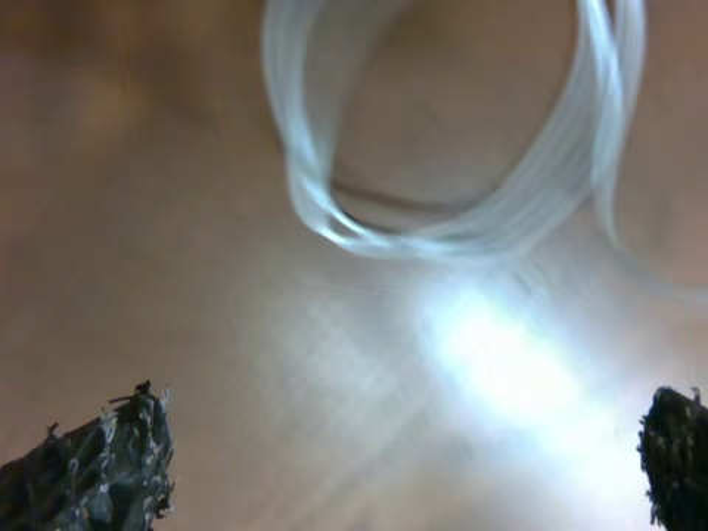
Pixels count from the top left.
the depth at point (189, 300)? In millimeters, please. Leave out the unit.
179
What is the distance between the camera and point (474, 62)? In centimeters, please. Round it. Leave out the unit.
15
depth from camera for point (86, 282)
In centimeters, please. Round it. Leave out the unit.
17
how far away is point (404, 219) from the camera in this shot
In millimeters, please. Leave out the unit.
170
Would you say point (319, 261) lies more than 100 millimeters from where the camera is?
yes
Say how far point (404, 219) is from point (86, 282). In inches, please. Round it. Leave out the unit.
4
